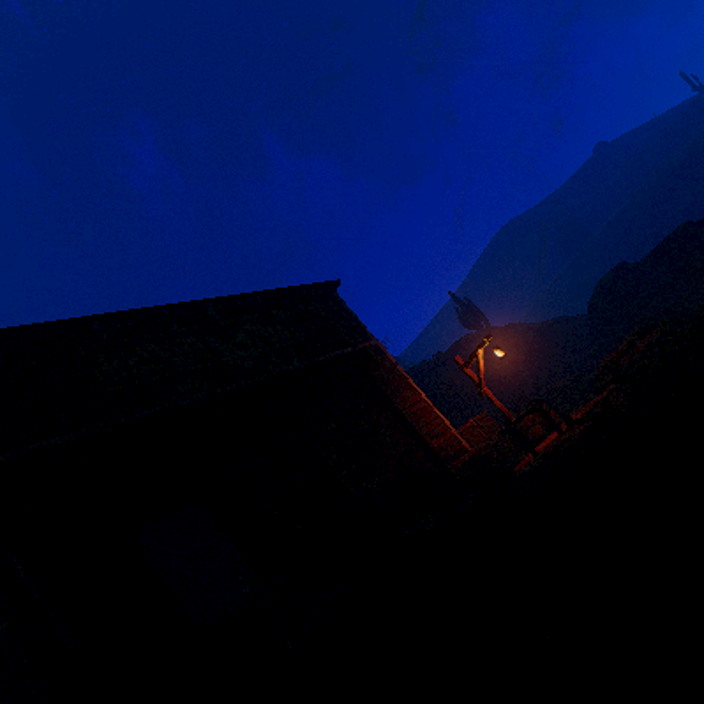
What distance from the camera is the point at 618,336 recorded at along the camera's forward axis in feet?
91.6

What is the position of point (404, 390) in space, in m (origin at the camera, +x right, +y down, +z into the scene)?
(1.49, 1.08, 14.97)

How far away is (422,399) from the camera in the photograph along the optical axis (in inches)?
596

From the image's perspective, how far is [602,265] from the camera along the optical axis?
200 ft

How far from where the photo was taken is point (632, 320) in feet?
87.8

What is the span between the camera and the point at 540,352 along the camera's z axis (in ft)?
110

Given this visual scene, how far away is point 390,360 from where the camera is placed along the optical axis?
15583mm

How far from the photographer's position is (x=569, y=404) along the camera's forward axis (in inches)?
851

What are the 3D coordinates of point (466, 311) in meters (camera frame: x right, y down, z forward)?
(8.43, -2.79, 40.25)

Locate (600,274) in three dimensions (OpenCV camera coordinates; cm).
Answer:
(2766, -841, 6082)

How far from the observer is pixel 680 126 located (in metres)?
75.2

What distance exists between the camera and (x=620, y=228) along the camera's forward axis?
6034 cm
